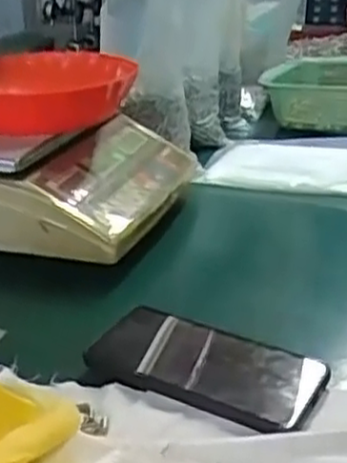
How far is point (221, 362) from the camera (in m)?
0.508
